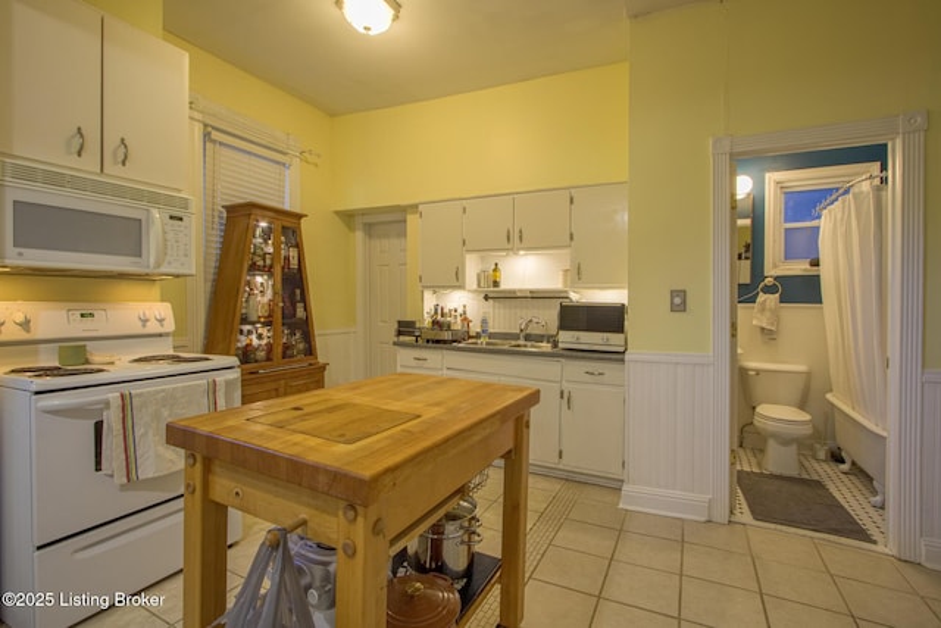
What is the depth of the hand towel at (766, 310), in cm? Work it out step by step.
Edge pixels: (766, 293), (766, 331)
Actual span ≈ 32.4 cm
Apparent span = 331 - 293 = 38 px
Focal length ≈ 450 px
Distance = focal length * actual span / apparent span = 450 * 32.4 / 38 = 383.7 cm
